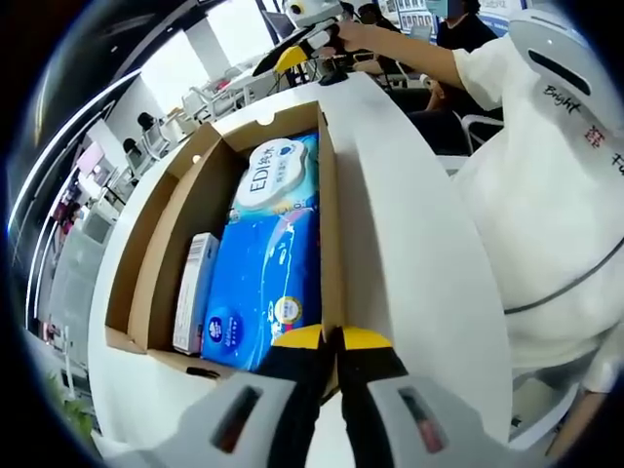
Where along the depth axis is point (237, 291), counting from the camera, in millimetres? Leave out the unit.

145

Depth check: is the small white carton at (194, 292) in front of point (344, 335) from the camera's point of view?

no

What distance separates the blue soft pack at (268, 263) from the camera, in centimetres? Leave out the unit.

15.1

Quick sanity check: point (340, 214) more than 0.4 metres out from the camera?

no

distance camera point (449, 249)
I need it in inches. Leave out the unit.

7.0

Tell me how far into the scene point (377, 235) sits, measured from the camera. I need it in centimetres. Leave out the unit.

20.7

